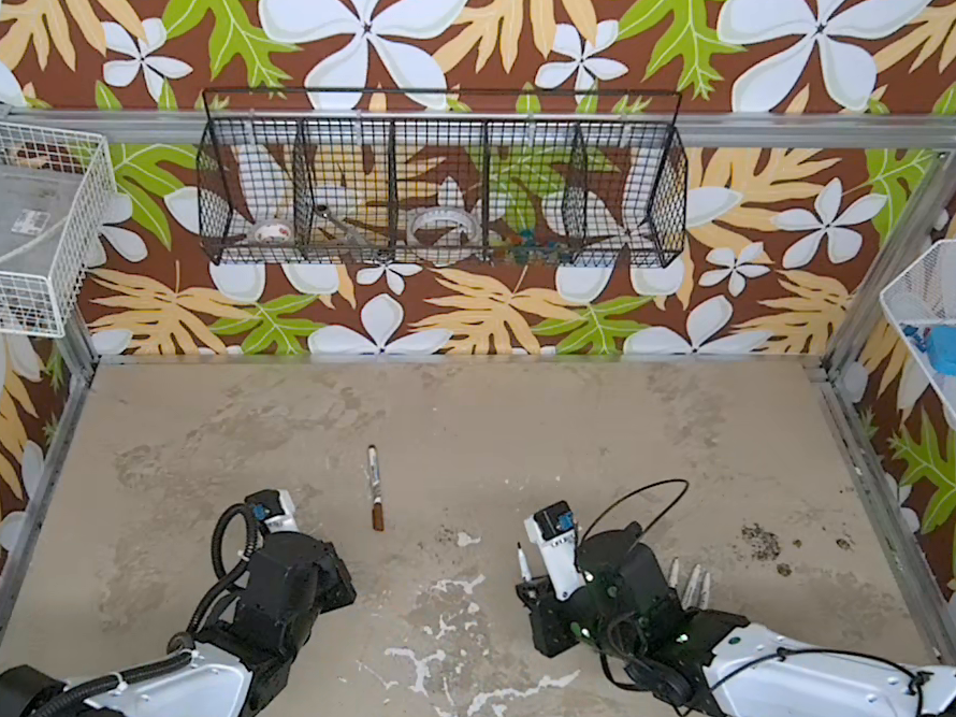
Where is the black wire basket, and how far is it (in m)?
(395, 175), 0.983 m
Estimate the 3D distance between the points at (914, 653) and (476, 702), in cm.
53.3
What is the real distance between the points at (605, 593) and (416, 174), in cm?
57.1
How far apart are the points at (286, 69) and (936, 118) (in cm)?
77.9
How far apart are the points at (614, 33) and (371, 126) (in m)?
0.291
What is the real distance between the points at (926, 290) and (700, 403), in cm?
32.2
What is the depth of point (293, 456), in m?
1.114
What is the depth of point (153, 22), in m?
0.862
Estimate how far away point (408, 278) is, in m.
1.154
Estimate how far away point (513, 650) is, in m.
0.931
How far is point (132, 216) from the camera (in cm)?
106.3
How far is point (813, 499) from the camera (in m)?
1.069
